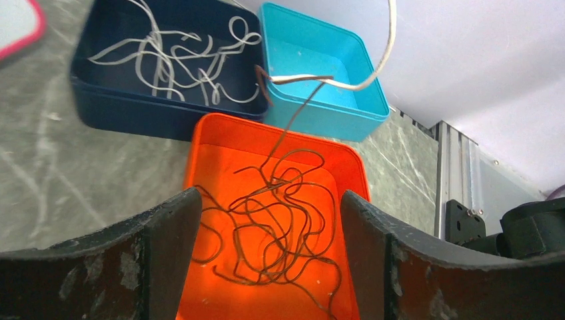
Is the orange tray at x=234, y=141 on the left or right of the gripper as seen in the photo? Return JSON.
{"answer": "left"}
Is the dark blue plastic tray at x=118, y=107 on the left or right of the gripper as seen in the photo? Return JSON.
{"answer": "left"}
Would moving the gripper 3.9 in in its pointing direction leave it still before the orange tray at x=234, y=141? Return JSON.
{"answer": true}
Robot, how far forward along the approach axis is the dark blue plastic tray at x=118, y=107 from your fingertips? [inches] Return JSON.
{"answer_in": 4.6}
